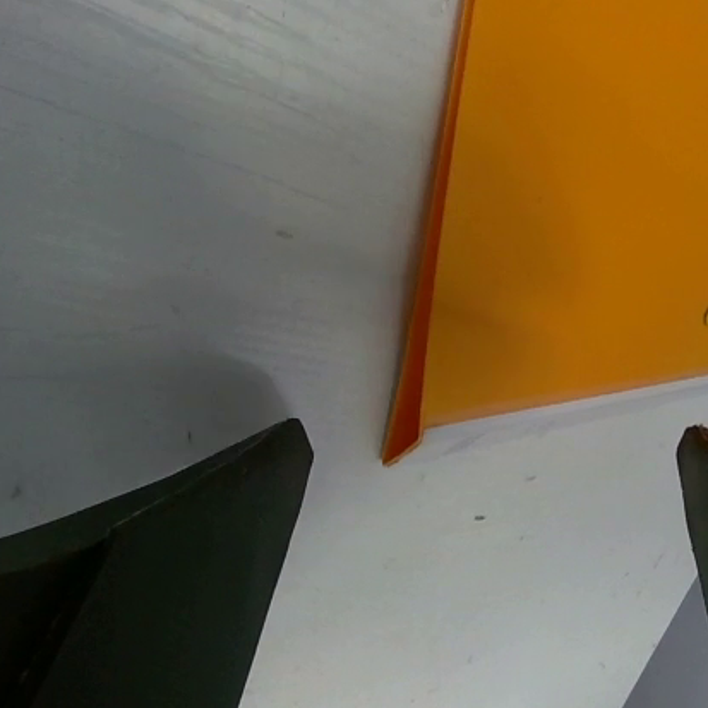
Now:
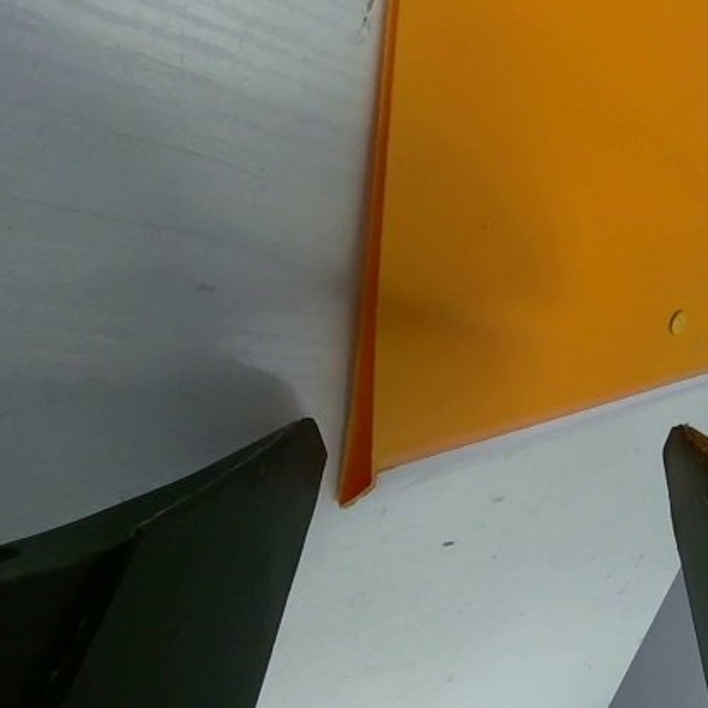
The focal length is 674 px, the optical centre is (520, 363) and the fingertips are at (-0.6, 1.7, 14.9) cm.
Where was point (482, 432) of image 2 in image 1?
[523, 402]
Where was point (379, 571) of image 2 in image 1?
[412, 537]
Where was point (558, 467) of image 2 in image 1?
[586, 452]
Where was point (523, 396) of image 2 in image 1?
[561, 372]
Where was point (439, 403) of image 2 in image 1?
[485, 370]
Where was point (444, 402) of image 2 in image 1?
[490, 369]
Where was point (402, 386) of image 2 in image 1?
[449, 350]
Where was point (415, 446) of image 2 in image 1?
[461, 407]
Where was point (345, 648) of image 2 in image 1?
[373, 613]
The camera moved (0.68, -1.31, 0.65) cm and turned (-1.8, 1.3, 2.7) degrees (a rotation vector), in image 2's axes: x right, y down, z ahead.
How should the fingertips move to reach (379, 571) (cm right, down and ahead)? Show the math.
Match in image 1: (412, 537)
Lens distortion: small
Corrected for the turn = (412, 537) rotated by (1.8, -1.3, -2.7) degrees = (405, 520)
Disparity in y = 520 - 571 = -51 px
Pixels from centre = 520 - 363 = 157 px
Depth = (focal length × move down - pixels from centre × move ahead) / disparity = (674 × (-1.31) - 157 × 0.65) / (-51) = (-882.94 - 102.05) / (-51) = -984.99 / (-51) = 19.3 cm
Right of the camera = (x - centre x) × depth / focal length = (379 - 520) × 19.3 / 674 = -4.0 cm
Down from the camera = (y - centre y) × depth / focal length = (571 - 363) × 19.3 / 674 = 6.0 cm
Offset = (right, down, depth) - fingertips = (-4.0, 6.0, 19.3) - (-0.6, 1.7, 14.9) = (-3.4, 4.3, 4.4) cm
If I closed now, would that point be between the fingertips? no
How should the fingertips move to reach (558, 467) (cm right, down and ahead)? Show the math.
Match in image 1: (586, 452)
Lens distortion: small
Corrected for the turn = (586, 452) rotated by (1.8, -1.3, -2.7) degrees = (574, 428)
Disparity in y = 428 - 467 = -39 px
Pixels from centre = 428 - 363 = 65 px
Depth = (focal length × move down - pixels from centre × move ahead) / disparity = (674 × (-1.31) - 65 × 0.65) / (-39) = (-882.94 - 42.25) / (-39) = -925.19 / (-39) = 23.7 cm
Right of the camera = (x - centre x) × depth / focal length = (558 - 520) × 23.7 / 674 = 1.3 cm
Down from the camera = (y - centre y) × depth / focal length = (467 - 363) × 23.7 / 674 = 3.7 cm
Offset = (right, down, depth) - fingertips = (1.3, 3.7, 23.7) - (-0.6, 1.7, 14.9) = (1.9, 2.0, 8.8) cm
If I closed now, would that point be between the fingertips? no
